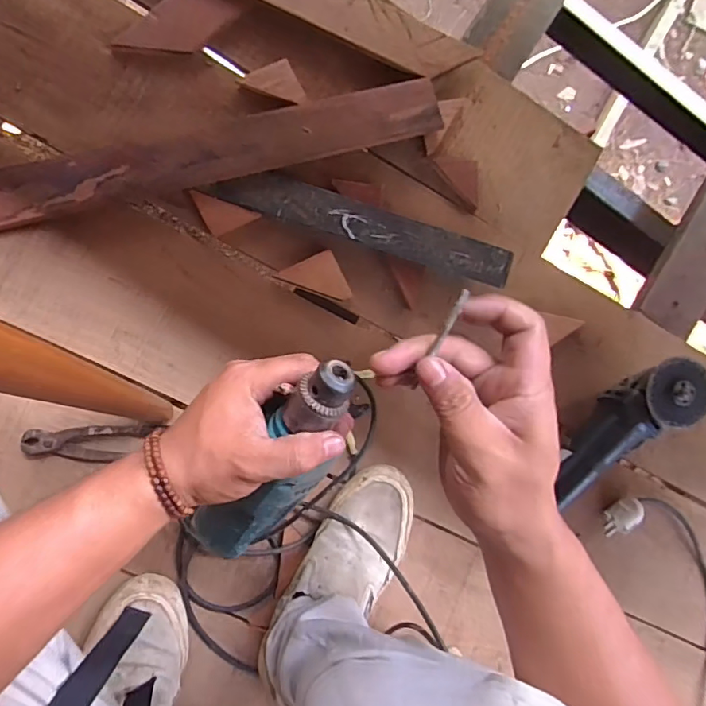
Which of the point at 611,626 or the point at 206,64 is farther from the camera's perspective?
the point at 206,64

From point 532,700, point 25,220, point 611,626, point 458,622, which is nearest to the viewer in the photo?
point 532,700

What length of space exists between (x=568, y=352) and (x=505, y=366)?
0.463 metres

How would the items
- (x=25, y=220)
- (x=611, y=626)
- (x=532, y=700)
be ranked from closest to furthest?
(x=532, y=700)
(x=611, y=626)
(x=25, y=220)

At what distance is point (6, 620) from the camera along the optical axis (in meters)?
0.255

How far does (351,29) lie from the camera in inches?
24.01

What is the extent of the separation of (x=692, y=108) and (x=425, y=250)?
20.63 inches

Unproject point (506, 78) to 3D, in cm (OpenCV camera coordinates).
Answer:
(21.2, -37.8, 69.0)

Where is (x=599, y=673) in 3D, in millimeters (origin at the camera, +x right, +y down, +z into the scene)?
(143, 186, 292)

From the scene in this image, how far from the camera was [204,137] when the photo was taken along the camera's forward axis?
23.16 inches

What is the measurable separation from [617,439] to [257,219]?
526 millimetres

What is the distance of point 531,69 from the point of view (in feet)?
4.711

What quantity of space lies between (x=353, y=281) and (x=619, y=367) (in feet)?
1.253

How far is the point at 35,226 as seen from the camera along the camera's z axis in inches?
22.25

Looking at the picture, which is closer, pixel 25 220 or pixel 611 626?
pixel 611 626

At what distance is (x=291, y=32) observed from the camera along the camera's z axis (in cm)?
61.1

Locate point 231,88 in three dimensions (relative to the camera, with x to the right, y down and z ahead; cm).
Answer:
(-14.6, -31.7, 60.2)

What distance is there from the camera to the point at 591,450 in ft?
2.182

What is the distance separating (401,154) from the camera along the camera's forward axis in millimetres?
634

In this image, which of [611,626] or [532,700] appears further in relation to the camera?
[611,626]

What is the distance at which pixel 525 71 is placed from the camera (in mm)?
1441

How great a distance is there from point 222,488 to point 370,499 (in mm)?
324

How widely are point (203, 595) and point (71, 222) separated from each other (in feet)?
1.510
